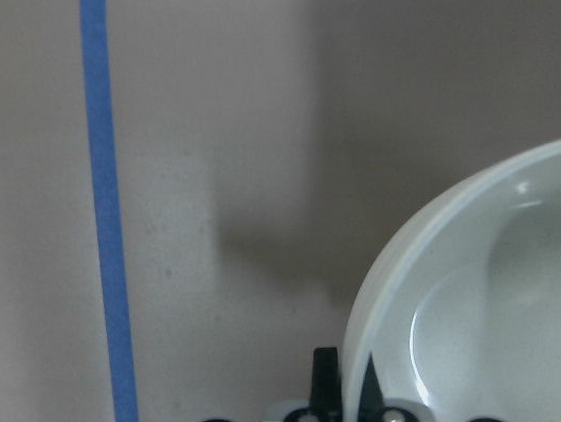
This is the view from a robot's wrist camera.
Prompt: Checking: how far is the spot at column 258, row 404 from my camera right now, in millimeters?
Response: 233 millimeters

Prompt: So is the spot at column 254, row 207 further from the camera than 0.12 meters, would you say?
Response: yes

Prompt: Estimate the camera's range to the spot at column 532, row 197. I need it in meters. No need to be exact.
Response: 0.19 meters

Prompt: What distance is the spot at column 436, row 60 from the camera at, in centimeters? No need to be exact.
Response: 21 centimeters

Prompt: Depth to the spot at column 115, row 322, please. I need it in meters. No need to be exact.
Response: 0.23 meters

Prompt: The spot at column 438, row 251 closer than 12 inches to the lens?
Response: yes

